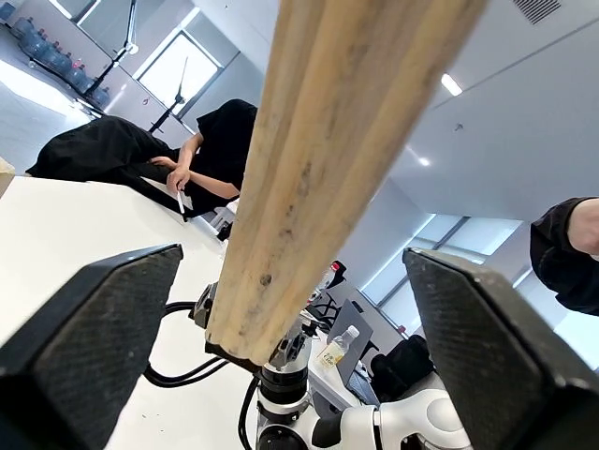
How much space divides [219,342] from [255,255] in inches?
2.53

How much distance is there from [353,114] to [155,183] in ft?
3.93

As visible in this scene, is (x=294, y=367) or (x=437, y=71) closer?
(x=437, y=71)

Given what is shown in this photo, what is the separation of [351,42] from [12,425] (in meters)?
0.09

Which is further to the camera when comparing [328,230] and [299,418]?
[299,418]

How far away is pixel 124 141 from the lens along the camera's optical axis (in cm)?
101.6

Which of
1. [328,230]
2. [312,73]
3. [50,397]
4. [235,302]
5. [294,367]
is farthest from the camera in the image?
[294,367]

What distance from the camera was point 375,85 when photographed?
65 mm

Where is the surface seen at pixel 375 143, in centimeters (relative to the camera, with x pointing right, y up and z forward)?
(2.0, 2.5, 7.3)

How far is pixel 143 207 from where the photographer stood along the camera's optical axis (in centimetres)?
100.6

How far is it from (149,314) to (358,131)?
0.07 m

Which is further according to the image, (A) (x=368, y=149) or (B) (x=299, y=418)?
(B) (x=299, y=418)

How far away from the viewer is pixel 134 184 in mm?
1040

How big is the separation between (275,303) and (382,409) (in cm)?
27.6

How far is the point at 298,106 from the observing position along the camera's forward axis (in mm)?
70

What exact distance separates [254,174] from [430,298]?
0.209ft

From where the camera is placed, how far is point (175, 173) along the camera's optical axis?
1075mm

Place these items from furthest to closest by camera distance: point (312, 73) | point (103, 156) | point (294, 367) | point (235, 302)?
point (103, 156) > point (294, 367) > point (235, 302) > point (312, 73)

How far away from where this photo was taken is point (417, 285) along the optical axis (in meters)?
0.09

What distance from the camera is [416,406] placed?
0.958 ft

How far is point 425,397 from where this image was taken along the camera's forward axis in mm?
294

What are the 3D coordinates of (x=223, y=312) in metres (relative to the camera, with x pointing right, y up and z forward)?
(-0.035, -0.033, 0.130)

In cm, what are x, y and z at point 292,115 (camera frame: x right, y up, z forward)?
(-0.2, 3.1, 7.2)
